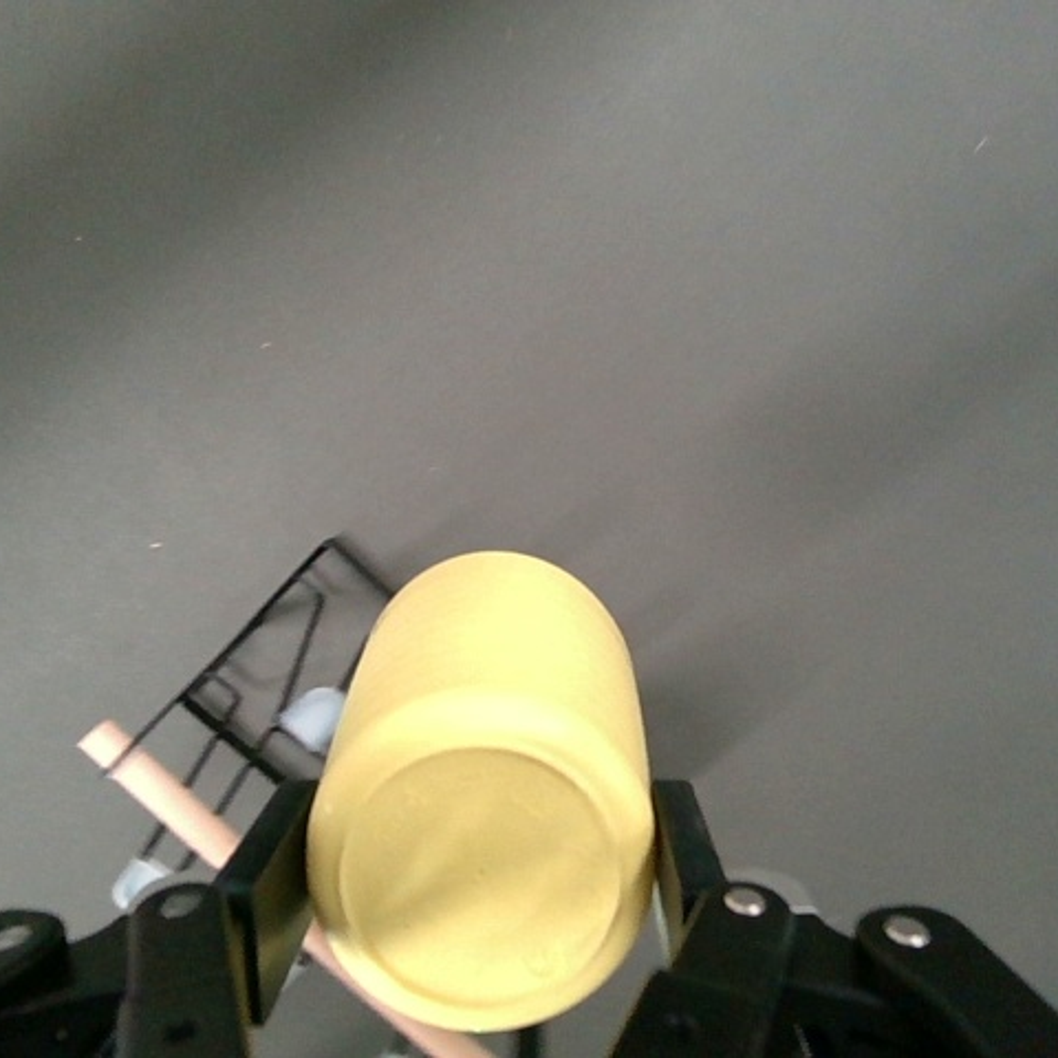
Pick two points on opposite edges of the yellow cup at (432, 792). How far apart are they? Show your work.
Physical size ~ 5.2 cm
Edges: (318, 792), (646, 792)
Size in the image = 646 - 318 = 328 px
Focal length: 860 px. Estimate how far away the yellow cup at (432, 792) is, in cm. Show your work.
Depth = focal length * physical size / size in the image = 860 * 5.2 / 328 = 13.6 cm
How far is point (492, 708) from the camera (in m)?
0.13
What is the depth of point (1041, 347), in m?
0.46
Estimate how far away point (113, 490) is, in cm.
47.1
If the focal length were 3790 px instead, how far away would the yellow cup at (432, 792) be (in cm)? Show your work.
Depth = focal length * physical size / size in the image = 3790 * 5.2 / 328 = 60.1 cm
